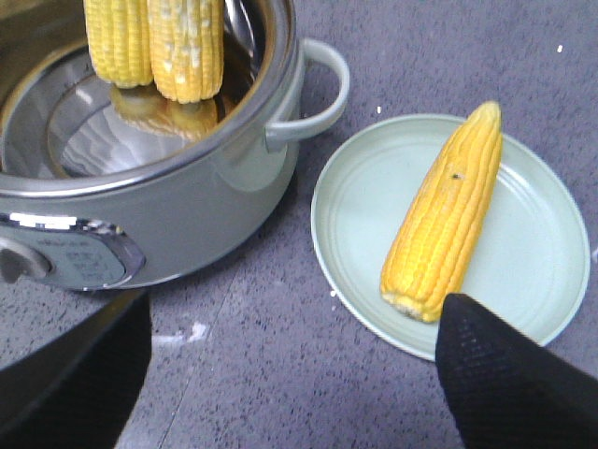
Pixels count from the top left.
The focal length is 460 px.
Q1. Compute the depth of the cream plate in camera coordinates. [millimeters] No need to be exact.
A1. 337 mm.

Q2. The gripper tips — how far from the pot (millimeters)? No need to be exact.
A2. 146 mm.

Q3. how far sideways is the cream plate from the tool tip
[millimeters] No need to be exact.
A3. 166 mm right.

